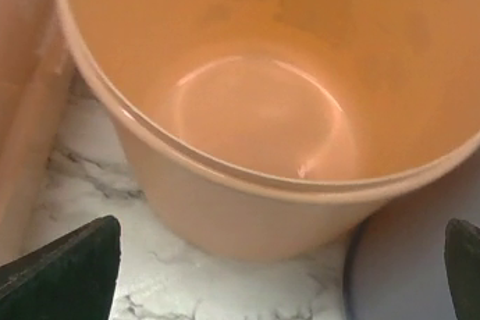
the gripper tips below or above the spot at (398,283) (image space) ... Above.
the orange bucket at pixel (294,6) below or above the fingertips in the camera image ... Above.
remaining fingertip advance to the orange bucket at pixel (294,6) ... 12.3 inches.
